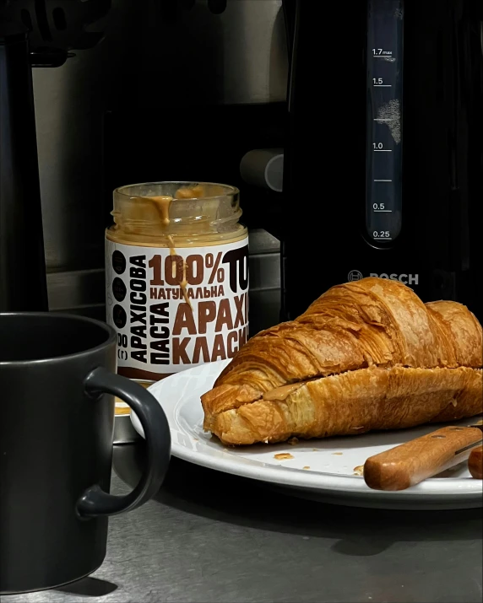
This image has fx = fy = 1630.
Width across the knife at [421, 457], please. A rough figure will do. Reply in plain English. The knife at [421, 457] is roughly 2 centimetres across.
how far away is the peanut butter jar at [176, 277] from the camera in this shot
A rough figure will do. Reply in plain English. Seen from the camera, the peanut butter jar at [176, 277] lies at a depth of 94 centimetres.
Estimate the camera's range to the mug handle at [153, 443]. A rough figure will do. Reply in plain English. The z-distance from the camera to the mug handle at [153, 443] is 70 centimetres.
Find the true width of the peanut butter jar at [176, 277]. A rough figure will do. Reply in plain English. A grasp on the peanut butter jar at [176, 277] requires a jaw opening of about 8 centimetres.
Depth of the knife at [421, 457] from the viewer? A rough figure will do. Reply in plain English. The knife at [421, 457] appears at a camera distance of 78 centimetres.
